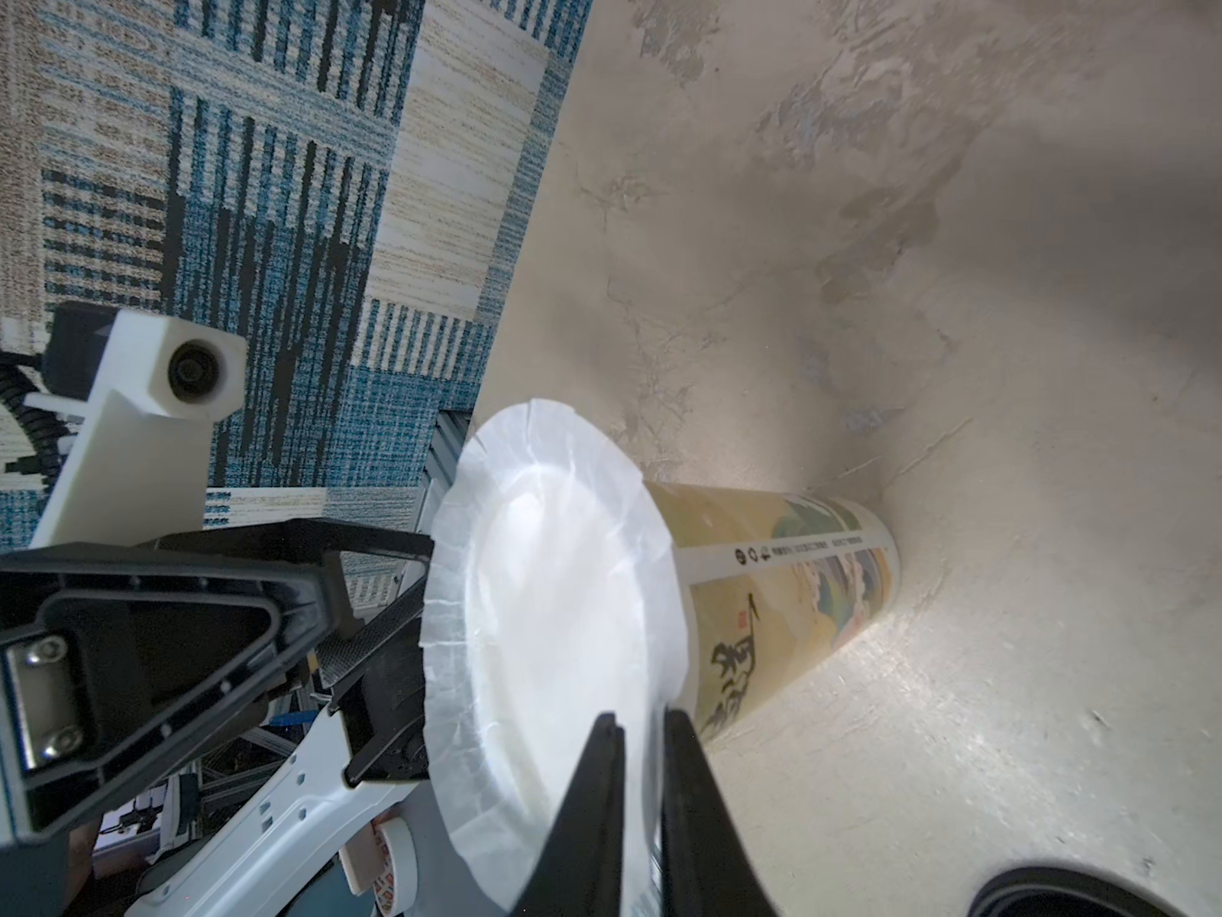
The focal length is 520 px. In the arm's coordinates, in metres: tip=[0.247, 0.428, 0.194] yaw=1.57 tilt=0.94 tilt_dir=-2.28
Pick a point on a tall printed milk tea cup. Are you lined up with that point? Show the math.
Tall printed milk tea cup: pixel (782, 580)
Spot straight below the gripper: (952, 611)
Gap right in the image ≈ -0.014 m
Gap up in the image ≈ 0.021 m
Image right, in the arm's axes = (cos(yaw), sin(yaw)) = (cos(1.57), sin(1.57)) = (0.001, 1.000)
Image up, in the arm's axes = (-sin(yaw), cos(yaw)) = (-1.000, 0.001)
Move = gap right · image right + gap up · image up = -0.014 · (0.001, 1.000) + 0.021 · (-1.000, 0.001) = (-0.021, -0.014) m
Target = tip + move = (0.247, 0.428) + (-0.021, -0.014) = (0.226, 0.414) m
Distance to move = √((-0.021)² + (-0.014)²) = 0.025 m
Lined up (within 0.02 m)? 0.025 ≥ 0.02, so no
